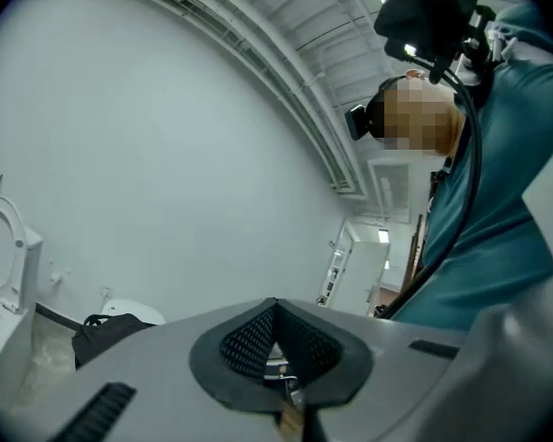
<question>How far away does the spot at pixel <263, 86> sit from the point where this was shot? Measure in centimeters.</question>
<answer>Around 121.7 cm</answer>
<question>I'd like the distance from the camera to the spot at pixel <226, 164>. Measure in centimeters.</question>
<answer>Around 108.4 cm</answer>
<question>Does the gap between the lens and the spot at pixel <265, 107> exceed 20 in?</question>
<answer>Yep</answer>
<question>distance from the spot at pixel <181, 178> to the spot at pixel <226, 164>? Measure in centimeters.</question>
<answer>Around 35.0 cm</answer>
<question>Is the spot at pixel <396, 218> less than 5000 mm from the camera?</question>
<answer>Yep</answer>
